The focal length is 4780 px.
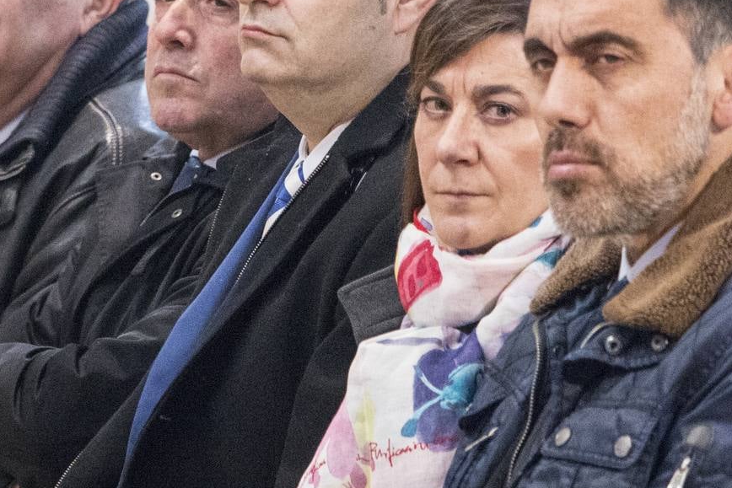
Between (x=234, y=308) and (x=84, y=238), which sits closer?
(x=234, y=308)

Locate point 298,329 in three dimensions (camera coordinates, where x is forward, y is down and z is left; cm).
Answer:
(543, 10, 8)

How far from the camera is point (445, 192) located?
4991 mm

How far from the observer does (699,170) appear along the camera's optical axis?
14.6 feet

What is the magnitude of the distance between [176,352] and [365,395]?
781mm

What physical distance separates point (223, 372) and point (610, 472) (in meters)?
1.31

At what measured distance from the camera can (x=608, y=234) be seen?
445 cm

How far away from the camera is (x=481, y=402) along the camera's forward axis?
185 inches

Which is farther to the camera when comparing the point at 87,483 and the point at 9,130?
the point at 9,130

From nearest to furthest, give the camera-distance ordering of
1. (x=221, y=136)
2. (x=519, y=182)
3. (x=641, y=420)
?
1. (x=641, y=420)
2. (x=519, y=182)
3. (x=221, y=136)

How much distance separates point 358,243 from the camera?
5.38 metres

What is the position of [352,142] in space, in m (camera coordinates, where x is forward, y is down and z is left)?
(5.51, -0.12, 0.02)

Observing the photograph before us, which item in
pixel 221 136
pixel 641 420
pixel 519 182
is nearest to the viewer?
pixel 641 420

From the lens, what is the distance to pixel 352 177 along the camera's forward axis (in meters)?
5.50

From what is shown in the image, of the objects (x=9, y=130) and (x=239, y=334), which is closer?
(x=239, y=334)

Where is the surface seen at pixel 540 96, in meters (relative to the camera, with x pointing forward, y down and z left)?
(4.64, -0.14, -0.17)

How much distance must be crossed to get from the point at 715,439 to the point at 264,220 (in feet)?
5.57

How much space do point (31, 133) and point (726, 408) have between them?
9.28 feet

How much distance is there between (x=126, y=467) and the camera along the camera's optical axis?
18.1 feet

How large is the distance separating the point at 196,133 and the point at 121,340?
453 millimetres

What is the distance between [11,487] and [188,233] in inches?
16.2

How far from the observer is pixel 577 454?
4.31 m

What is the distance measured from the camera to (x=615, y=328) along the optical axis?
14.4 ft
